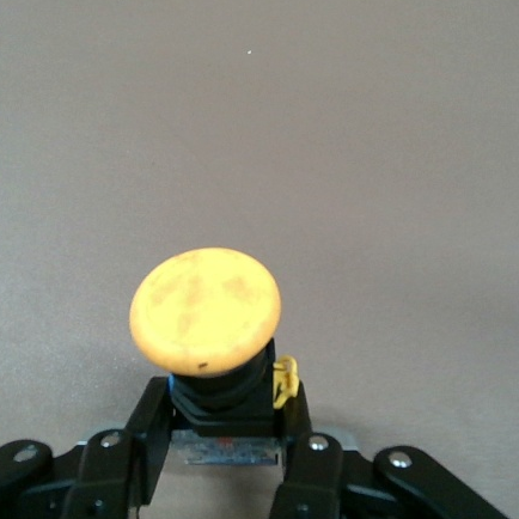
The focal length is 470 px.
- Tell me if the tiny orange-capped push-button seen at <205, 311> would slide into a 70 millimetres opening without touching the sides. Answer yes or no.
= Yes
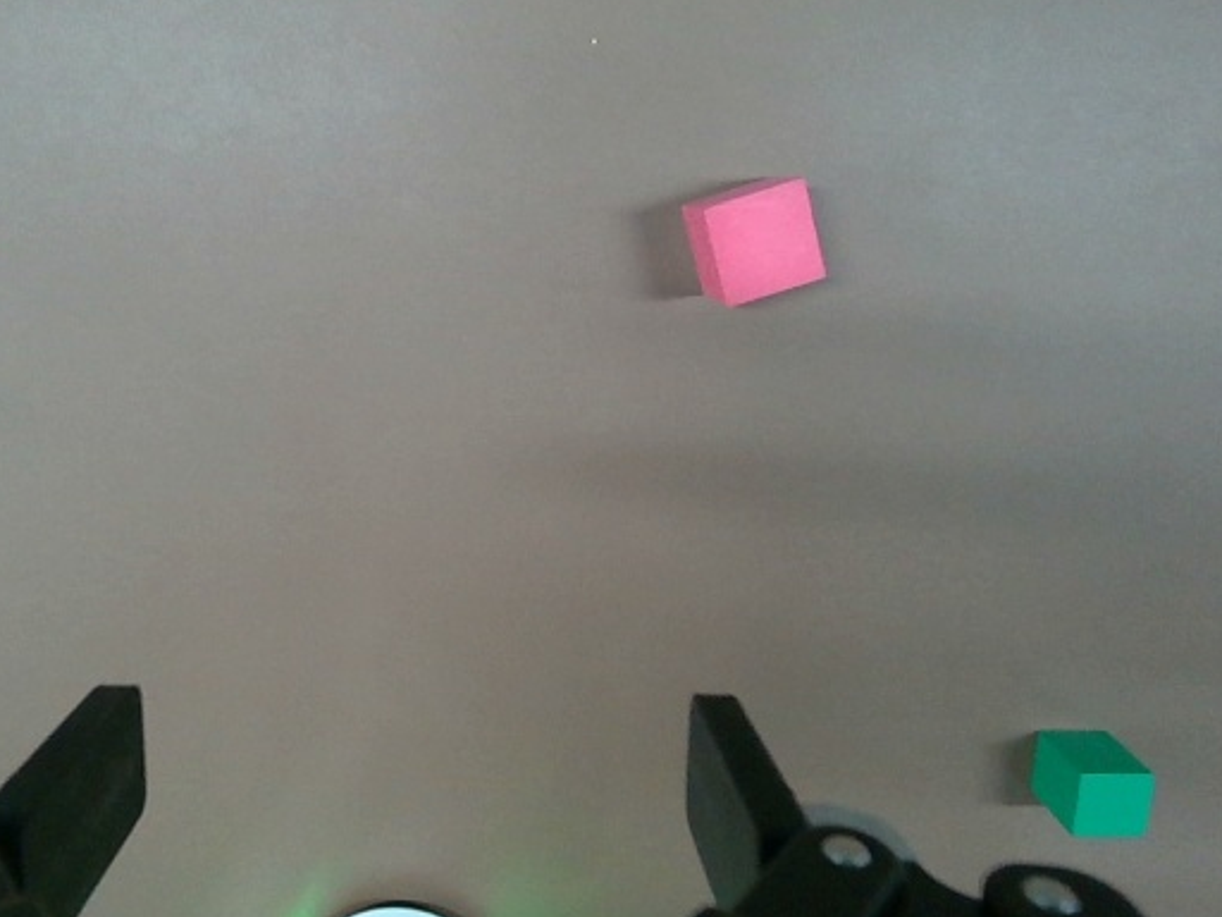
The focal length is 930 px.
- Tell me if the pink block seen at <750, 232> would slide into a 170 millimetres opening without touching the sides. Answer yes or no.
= Yes
